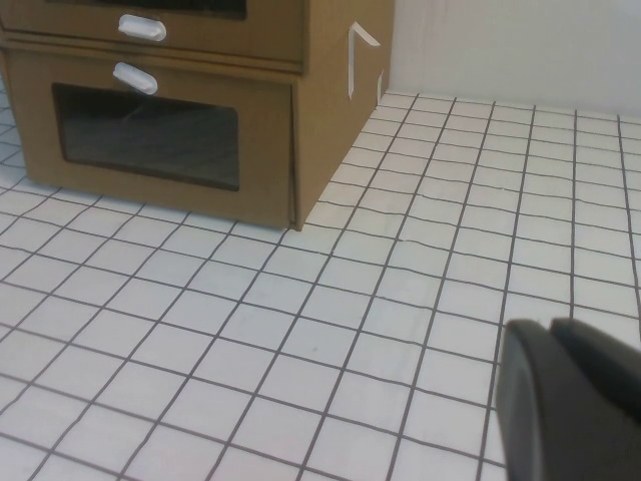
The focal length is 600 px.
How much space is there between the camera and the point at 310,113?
0.491 metres

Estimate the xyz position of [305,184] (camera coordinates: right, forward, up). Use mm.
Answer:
(-6, 522, 54)

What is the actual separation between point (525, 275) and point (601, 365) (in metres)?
0.413

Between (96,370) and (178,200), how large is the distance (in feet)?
0.636

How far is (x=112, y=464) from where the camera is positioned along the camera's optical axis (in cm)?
34.9

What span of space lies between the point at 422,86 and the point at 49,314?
532mm

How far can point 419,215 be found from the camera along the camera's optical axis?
55.2 centimetres

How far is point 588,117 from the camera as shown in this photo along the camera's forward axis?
713mm

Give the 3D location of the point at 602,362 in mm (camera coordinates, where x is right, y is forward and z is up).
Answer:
(42, 89, -17)

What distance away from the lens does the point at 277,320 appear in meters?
0.443

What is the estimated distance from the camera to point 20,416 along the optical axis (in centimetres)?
37.7

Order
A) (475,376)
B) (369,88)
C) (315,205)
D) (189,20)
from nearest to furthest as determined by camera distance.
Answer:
(475,376), (189,20), (315,205), (369,88)

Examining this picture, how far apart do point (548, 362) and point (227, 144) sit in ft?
1.447

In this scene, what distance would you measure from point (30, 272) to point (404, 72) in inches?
19.96

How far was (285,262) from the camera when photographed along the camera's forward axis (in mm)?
499

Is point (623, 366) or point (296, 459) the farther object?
point (296, 459)

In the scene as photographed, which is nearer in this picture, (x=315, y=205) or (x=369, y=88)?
(x=315, y=205)

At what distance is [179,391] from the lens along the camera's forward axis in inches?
15.39

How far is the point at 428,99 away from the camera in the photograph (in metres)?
0.763

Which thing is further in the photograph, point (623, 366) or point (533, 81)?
point (533, 81)

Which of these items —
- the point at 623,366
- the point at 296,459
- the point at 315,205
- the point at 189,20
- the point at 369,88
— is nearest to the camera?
the point at 623,366

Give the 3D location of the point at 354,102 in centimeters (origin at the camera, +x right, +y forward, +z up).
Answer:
(4.3, 62.5, 14.9)

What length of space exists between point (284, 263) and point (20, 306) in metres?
0.203
